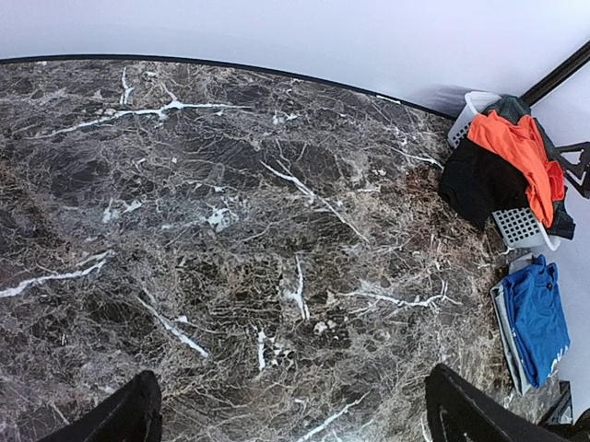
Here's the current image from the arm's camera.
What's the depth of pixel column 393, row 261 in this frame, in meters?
about 0.402 meters

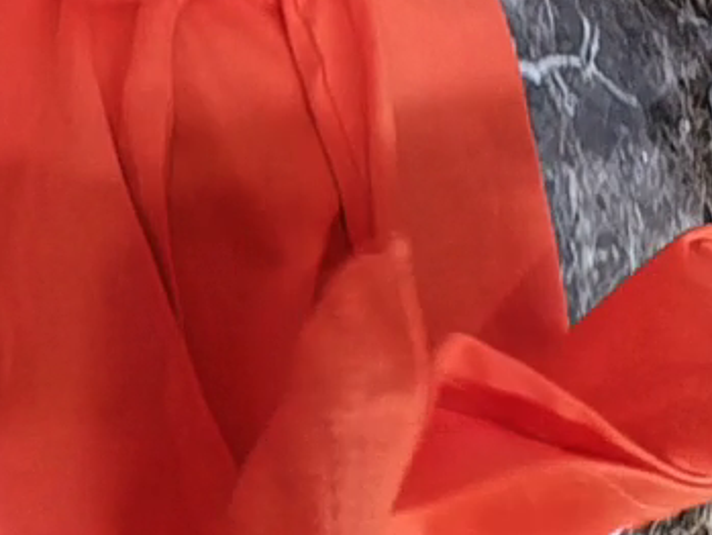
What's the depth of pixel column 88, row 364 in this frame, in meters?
about 0.161 meters

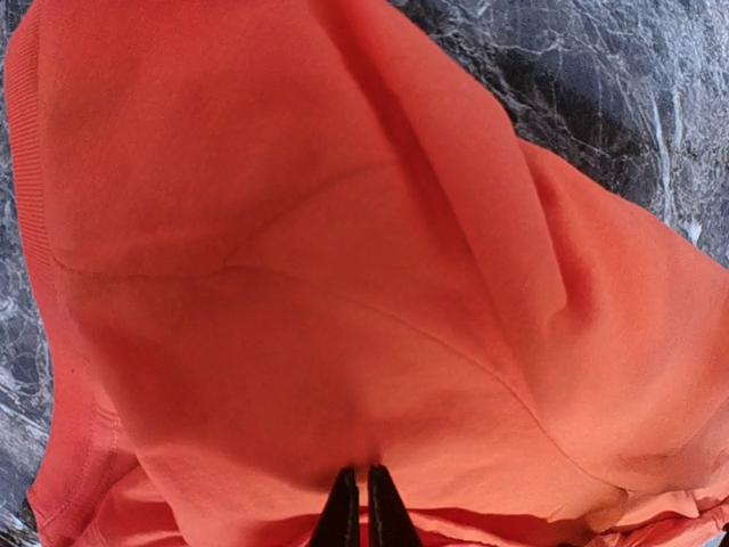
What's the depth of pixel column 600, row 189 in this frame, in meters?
about 0.082 meters

